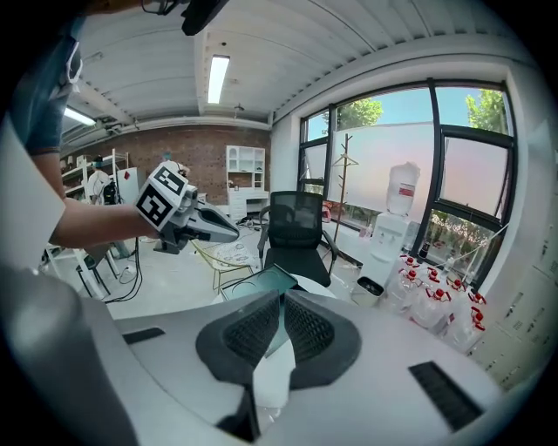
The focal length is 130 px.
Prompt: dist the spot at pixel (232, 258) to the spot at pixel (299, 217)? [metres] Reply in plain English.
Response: approx 0.74m

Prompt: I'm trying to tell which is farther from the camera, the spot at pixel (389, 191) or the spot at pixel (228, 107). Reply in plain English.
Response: Farther: the spot at pixel (228, 107)

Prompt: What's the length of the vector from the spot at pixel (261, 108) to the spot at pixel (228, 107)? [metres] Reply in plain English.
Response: I get 0.89m.

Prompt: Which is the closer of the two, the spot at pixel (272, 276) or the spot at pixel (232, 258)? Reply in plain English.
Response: Should be the spot at pixel (272, 276).

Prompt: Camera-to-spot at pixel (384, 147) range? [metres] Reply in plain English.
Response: It's roughly 1.52m from the lens.

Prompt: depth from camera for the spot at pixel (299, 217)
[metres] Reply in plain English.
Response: The depth is 1.27m.

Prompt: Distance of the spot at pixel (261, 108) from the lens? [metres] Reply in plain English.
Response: About 2.89m from the camera.

